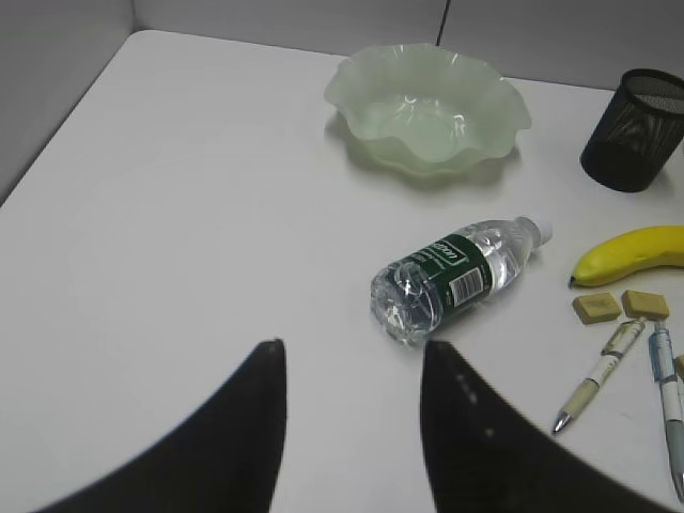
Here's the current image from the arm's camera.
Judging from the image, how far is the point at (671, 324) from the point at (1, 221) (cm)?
57.3

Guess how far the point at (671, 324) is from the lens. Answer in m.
0.449

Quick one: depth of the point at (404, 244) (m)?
0.479

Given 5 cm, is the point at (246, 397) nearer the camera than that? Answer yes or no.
no

